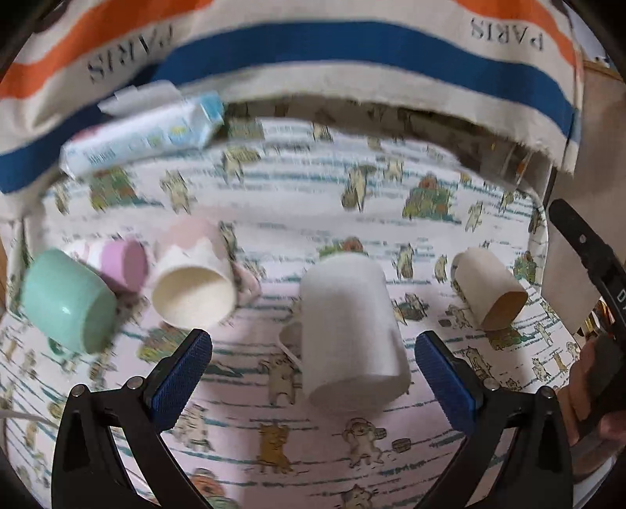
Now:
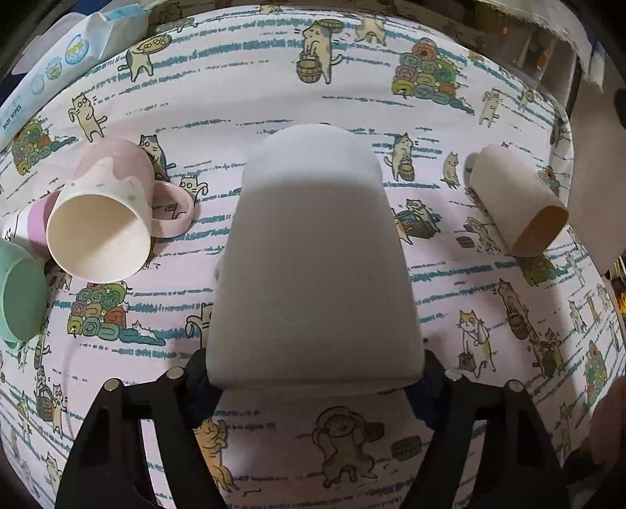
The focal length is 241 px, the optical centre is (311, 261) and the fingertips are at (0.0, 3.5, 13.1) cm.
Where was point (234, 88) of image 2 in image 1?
[297, 206]
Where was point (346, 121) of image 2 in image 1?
[368, 236]
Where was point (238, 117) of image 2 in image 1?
[296, 227]
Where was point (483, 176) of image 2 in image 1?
[463, 273]
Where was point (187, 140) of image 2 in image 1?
[256, 235]
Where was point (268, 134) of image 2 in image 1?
[314, 241]
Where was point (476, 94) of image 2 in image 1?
[463, 209]
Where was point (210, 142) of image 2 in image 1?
[271, 238]
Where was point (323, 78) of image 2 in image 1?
[358, 207]
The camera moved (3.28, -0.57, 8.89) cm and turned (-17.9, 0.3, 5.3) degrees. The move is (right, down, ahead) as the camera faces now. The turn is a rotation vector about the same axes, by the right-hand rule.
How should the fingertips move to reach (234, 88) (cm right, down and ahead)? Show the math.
In image 1: (297, 206)
Lens distortion: too large to triangulate
Depth by eye ≈ 13.7 cm
Right of the camera ≈ -5.7 cm
Down from the camera ≈ -12.7 cm
Offset = (right, down, depth) − fingertips = (-5.7, -12.7, 13.7) − (0.0, 3.5, 13.1) = (-5.7, -16.2, 0.6) cm
Between the fingers? no
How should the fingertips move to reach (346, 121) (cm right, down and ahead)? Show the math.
In image 1: (368, 236)
Lens distortion: too large to triangulate
Depth by eye ≈ 18.0 cm
Right of the camera ≈ 3.0 cm
Down from the camera ≈ -12.0 cm
Offset = (right, down, depth) − fingertips = (3.0, -12.0, 18.0) − (0.0, 3.5, 13.1) = (3.0, -15.5, 4.9) cm
Between the fingers? no
